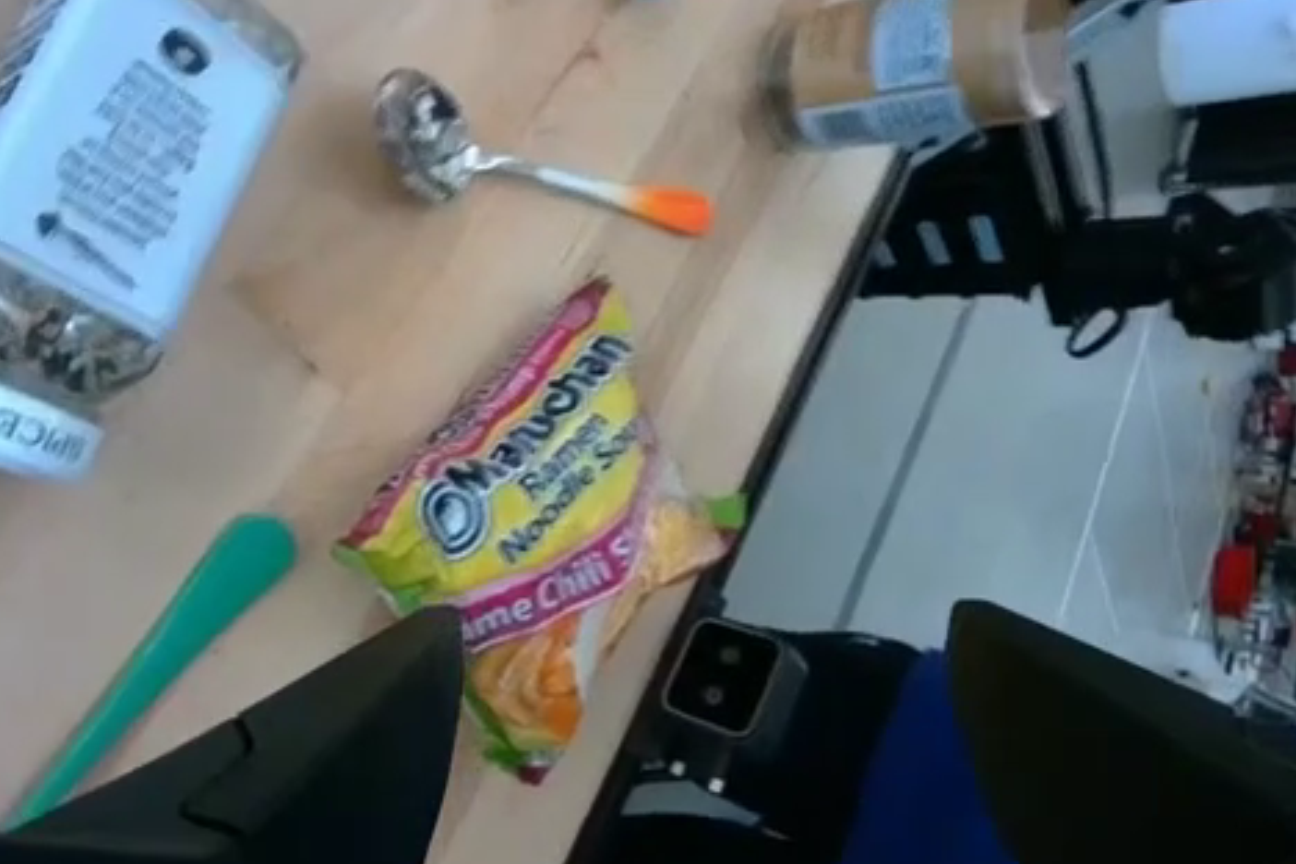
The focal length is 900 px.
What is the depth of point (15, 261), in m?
0.159
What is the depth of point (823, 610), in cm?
218.3
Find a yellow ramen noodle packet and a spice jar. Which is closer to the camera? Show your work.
Yellow ramen noodle packet: at (530, 524), depth ≈ 25.5 cm
Spice jar: at (95, 170), depth ≈ 16.7 cm
Comparison: 16.7 < 25.5
Answer: spice jar
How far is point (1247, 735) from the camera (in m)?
0.071
